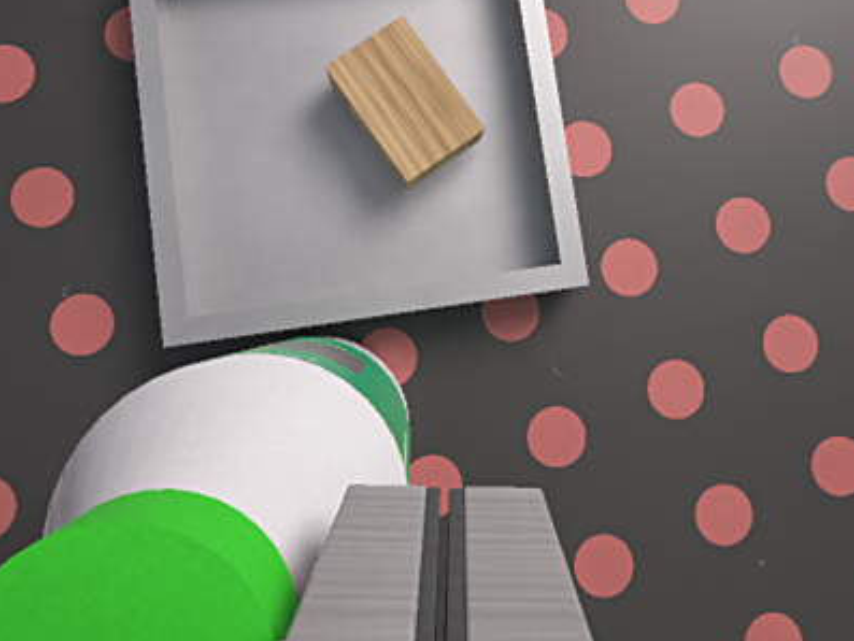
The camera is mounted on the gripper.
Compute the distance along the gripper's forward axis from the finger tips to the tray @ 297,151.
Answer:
Moving straight along its axis, the tool tip reaches the level of the tray @ 297,151 after 0.144 m.
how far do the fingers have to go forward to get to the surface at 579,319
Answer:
Along the tool axis, the surface at 579,319 sits beyond the tool tip by 0.137 m.
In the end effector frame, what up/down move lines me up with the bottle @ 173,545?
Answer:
In end-effector coordinates, the vertical delta from the gripper's pointing axis to the bottle @ 173,545 is 0.017 m up.
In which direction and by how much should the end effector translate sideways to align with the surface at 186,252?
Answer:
The off-center distance of the surface at 186,252 from the gripper centerline is 0.073 m left.
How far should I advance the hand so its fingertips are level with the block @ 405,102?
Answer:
Only counting the approach direction, the block @ 405,102 is forward of the fingertip plane by 0.135 m.
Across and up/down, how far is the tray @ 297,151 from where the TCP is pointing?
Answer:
Lining up the fingers on the tray @ 297,151 means moving them 0.045 m left and 0.034 m up.
